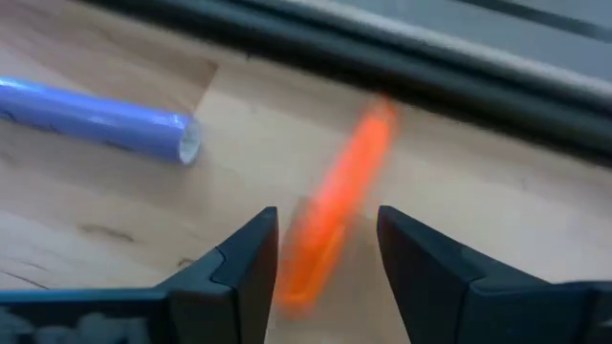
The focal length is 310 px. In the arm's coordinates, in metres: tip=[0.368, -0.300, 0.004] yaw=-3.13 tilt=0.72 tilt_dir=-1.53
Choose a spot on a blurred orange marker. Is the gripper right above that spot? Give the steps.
Blurred orange marker: at (335, 206)
Spot straight below the gripper: (332, 227)
Offset right in the picture ≈ 0.002 m
Offset up in the picture ≈ 0.008 m
Picture right, in the arm's axes = (cos(yaw), sin(yaw)) = (cos(-3.13), sin(-3.13)) = (-1.000, -0.012)
Picture up, in the arm's axes = (-sin(yaw), cos(yaw)) = (0.012, -1.000)
Move = offset right × picture right + offset up × picture up = 0.002 × (-1.000, -0.012) + 0.008 × (0.012, -1.000) = (-0.002, -0.008) m
New position = tip + move = (0.368, -0.300) + (-0.002, -0.008) = (0.366, -0.308) m
Length of the move = √((-0.002)² + (-0.008)²) = 0.008 m
Lined up (within 0.02 m)? 0.008 < 0.02, so yes
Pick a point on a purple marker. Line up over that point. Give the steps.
Purple marker: at (96, 119)
Spot straight below the gripper: (332, 227)
Offset right in the picture ≈ -0.087 m
Offset up in the picture ≈ 0.036 m
Picture right, in the arm's axes = (cos(yaw), sin(yaw)) = (cos(-3.13), sin(-3.13)) = (-1.000, -0.012)
Picture up, in the arm's axes = (-sin(yaw), cos(yaw)) = (0.012, -1.000)
Move = offset right × picture right + offset up × picture up = -0.087 × (-1.000, -0.012) + 0.036 × (0.012, -1.000) = (0.087, -0.035) m
New position = tip + move = (0.368, -0.300) + (0.087, -0.035) = (0.455, -0.335) m
Length of the move = √(0.087² + (-0.035)²) = 0.094 m
Lined up already (within 0.02 m)? 0.094 ≥ 0.02, so no
